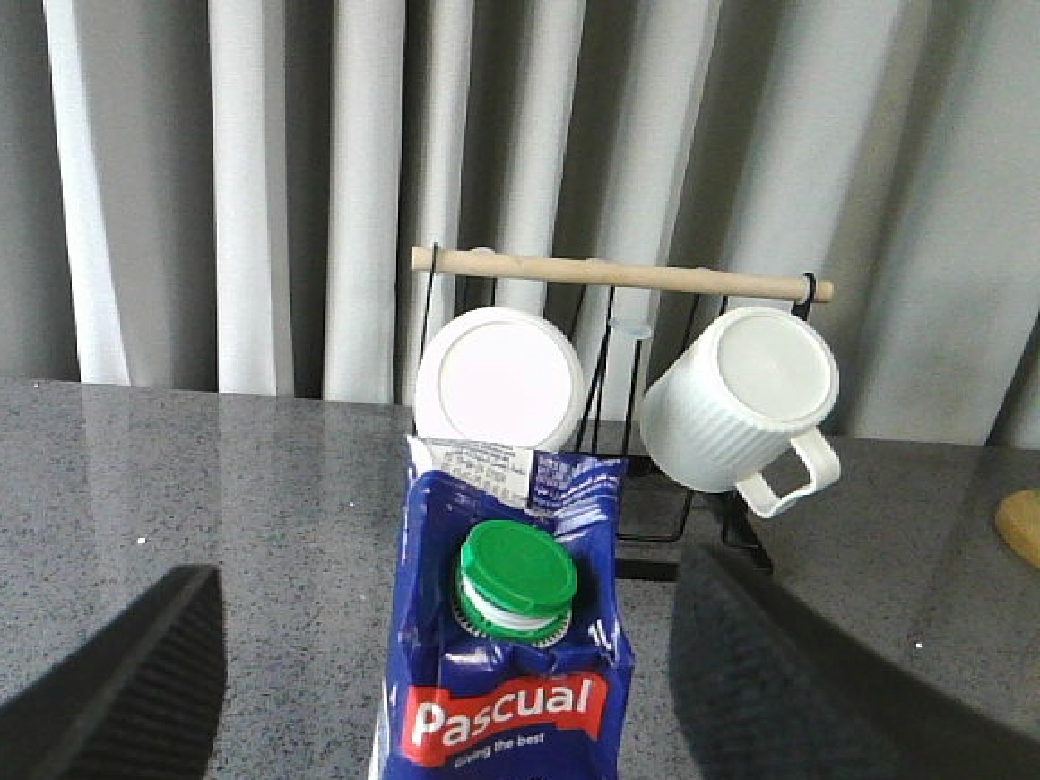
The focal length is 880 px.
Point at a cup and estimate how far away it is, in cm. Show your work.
Position in the image: (746, 395)
Endpoints: (688, 487), (828, 348)
Size in the image = √((828 − 688)² + (487 − 348)²) = 197 px
True size ≈ 11.0 cm
Depth = focal length × true size ÷ size in the image = 880 × 11.0 ÷ 197 = 49.1 cm
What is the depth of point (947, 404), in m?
0.715
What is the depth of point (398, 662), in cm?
20.8
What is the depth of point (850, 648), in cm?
8.7
